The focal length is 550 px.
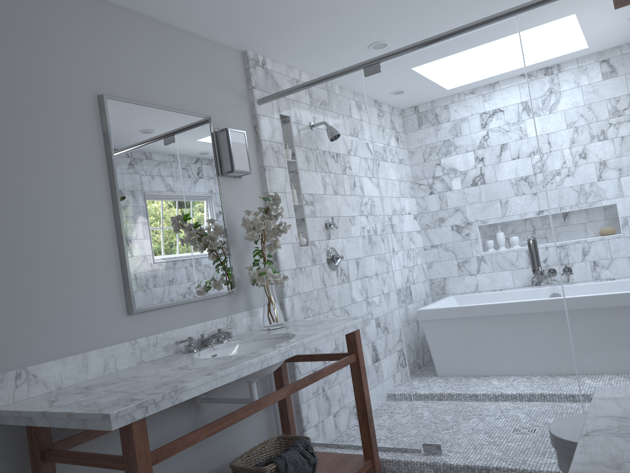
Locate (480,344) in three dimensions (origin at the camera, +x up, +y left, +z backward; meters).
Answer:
(-1.11, -1.70, -5.60)

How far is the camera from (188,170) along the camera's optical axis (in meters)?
2.79

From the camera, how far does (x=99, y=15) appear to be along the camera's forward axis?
249 centimetres

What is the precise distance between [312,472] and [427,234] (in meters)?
4.97

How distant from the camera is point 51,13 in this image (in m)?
2.29

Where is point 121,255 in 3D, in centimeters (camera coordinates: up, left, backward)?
(-8, 85, -239)

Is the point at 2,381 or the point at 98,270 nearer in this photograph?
the point at 2,381

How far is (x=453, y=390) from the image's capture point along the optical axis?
536 cm

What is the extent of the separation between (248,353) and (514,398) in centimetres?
357

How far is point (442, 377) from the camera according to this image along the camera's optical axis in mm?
5818

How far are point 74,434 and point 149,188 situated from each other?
43.2 inches

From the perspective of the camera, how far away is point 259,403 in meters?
2.12

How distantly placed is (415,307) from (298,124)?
281 centimetres

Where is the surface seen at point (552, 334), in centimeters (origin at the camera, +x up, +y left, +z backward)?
(-94, -230, -527)

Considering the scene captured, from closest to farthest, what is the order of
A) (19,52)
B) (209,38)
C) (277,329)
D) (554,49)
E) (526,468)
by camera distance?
(19,52) → (526,468) → (277,329) → (209,38) → (554,49)

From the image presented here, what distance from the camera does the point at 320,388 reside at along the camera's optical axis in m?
5.69

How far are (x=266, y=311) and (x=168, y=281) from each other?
60 centimetres

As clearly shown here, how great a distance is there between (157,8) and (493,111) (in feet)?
18.2

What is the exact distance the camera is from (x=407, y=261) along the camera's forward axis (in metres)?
6.74

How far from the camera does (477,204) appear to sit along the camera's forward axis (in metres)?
6.82

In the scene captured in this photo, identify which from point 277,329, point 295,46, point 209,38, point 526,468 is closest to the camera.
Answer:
point 526,468

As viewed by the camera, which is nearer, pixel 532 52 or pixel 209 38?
pixel 209 38
